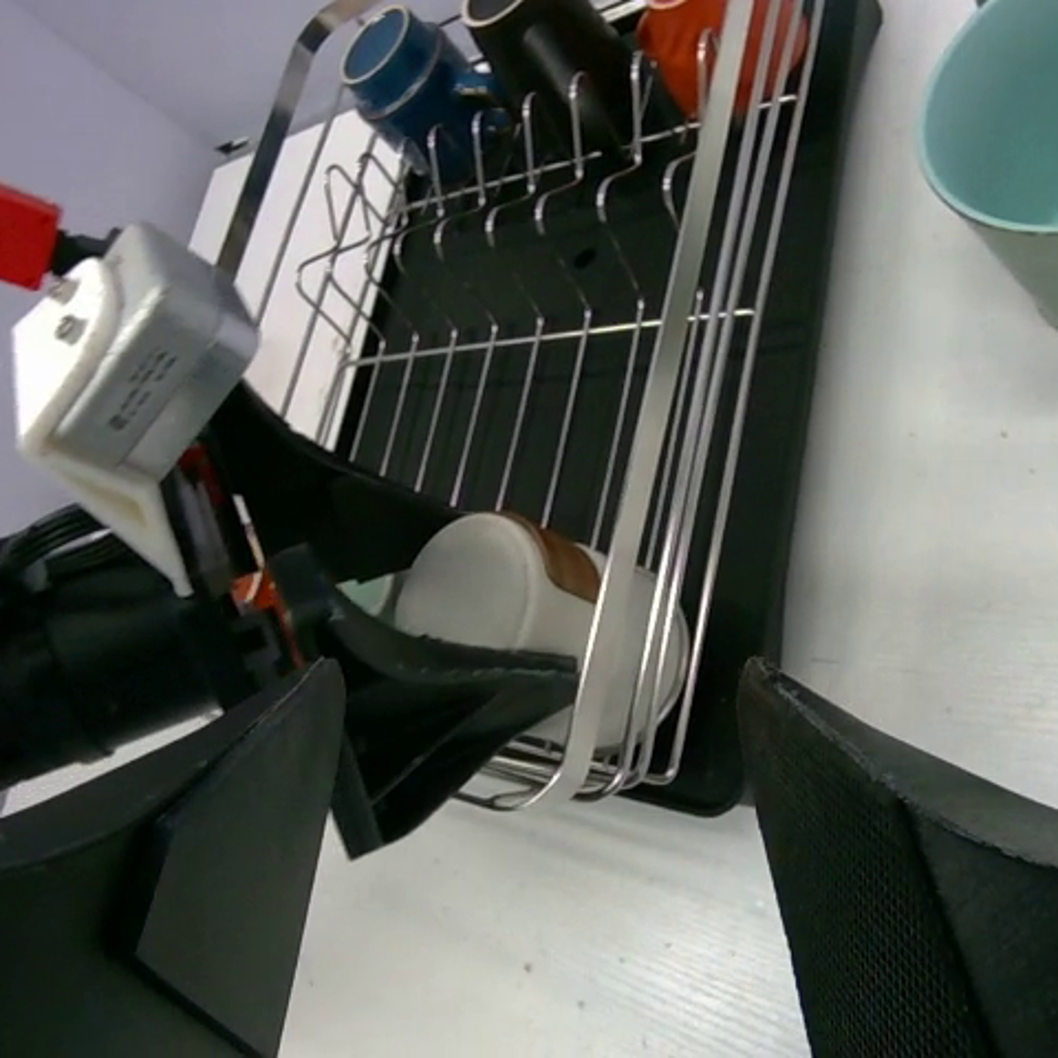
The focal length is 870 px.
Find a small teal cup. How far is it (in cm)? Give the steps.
Pixel: (422, 98)
Endpoints: (383, 136), (460, 54)
Apparent size = √((460 - 383)² + (136 - 54)²) = 112 px
Real size ≈ 6.0 cm
Depth = focal length · real size / apparent size = 870 · 6.0 / 112 = 46.6 cm
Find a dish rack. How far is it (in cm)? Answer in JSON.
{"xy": [567, 340], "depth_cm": 46.6}
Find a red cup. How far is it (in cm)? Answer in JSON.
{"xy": [675, 38], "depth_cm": 37.2}
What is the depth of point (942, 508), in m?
0.343
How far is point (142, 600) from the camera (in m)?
0.217
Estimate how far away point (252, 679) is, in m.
0.216
